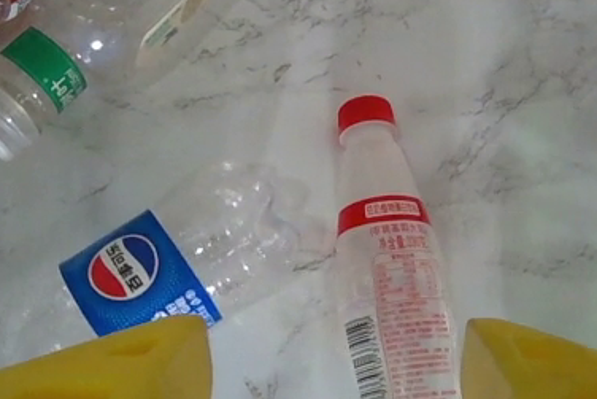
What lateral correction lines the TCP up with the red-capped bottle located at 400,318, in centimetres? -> 2.6 cm to the right
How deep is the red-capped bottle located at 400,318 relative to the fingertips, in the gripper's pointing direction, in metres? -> ~0.127 m
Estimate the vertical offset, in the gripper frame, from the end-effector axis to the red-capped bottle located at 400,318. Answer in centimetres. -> 11.7 cm down
